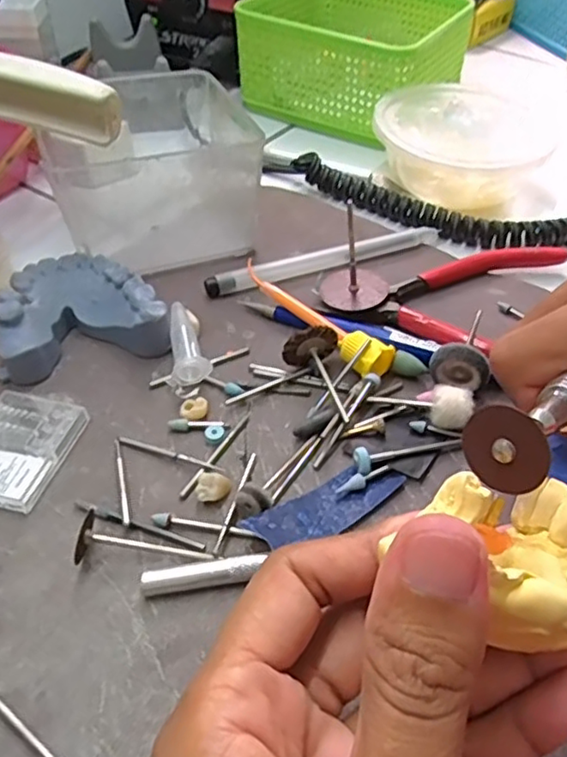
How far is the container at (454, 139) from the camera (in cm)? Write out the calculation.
Edges: (378, 138), (556, 138)
Physical span: about 10.4 cm
Apparent span = 556 - 378 = 178 px
Focal length: about 640 px
Depth = focal length * physical span / apparent span = 640 * 10.4 / 178 = 37.4 cm
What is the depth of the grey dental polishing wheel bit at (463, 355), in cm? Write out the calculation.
Edges: (477, 312), (476, 391)
Physical span: about 3.4 cm
Apparent span = sqrt((477 - 476)^2 + (391 - 312)^2) = 79 px
Depth = focal length * physical span / apparent span = 640 * 3.4 / 79 = 27.5 cm
